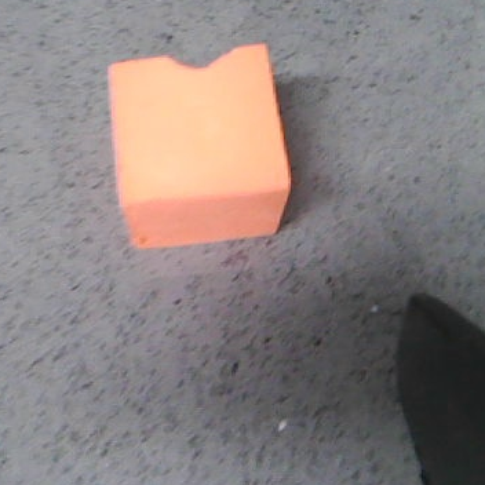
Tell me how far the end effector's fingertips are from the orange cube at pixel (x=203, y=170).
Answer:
~124 mm.
